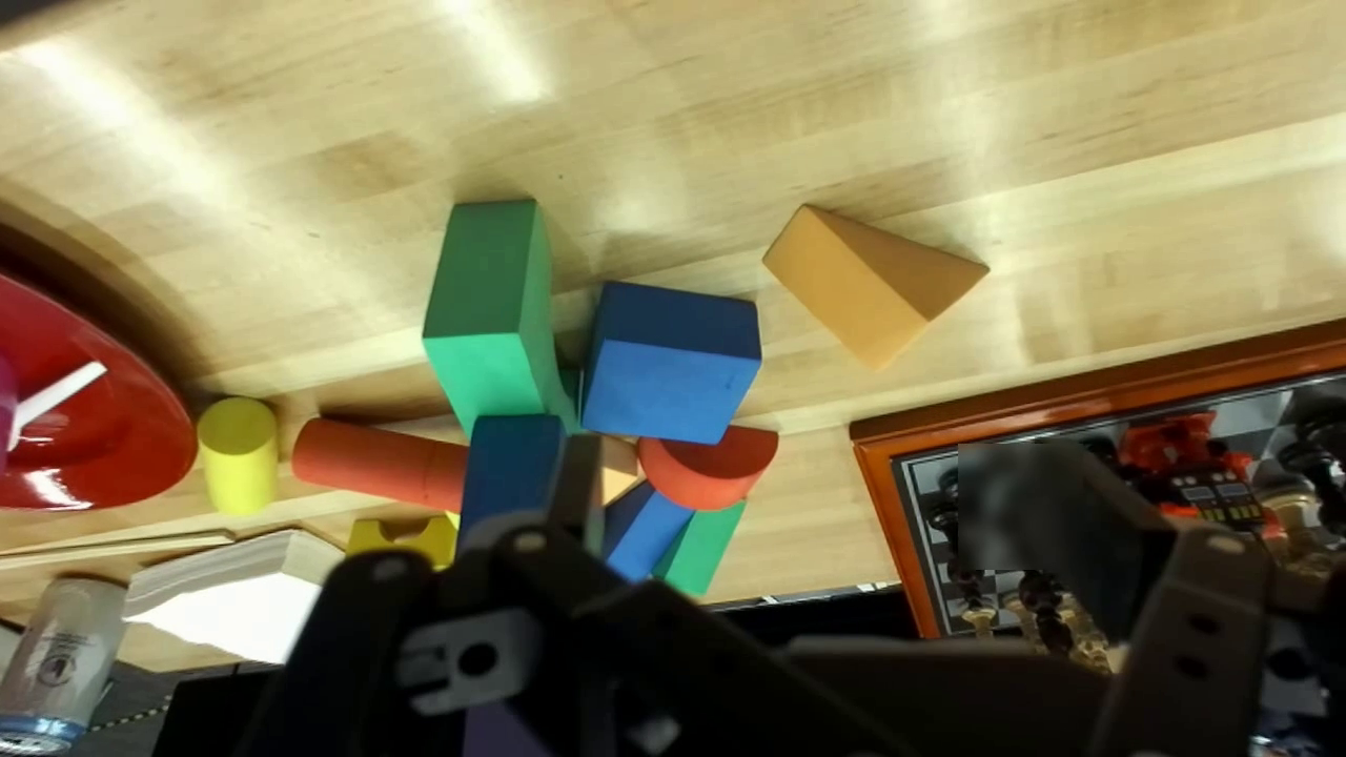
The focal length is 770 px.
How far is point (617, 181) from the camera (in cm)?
31.8
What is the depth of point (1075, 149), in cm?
31.0
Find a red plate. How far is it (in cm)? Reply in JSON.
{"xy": [105, 450], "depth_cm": 44.5}
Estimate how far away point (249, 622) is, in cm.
61.2
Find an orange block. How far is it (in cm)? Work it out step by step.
Location: (876, 282)
Edges: (817, 208), (929, 320)
Apparent size = √((929 − 817)² + (320 − 208)²) = 158 px
Real size ≈ 6.7 cm
Depth = focal length × real size ÷ apparent size = 770 × 6.7 ÷ 158 = 32.7 cm
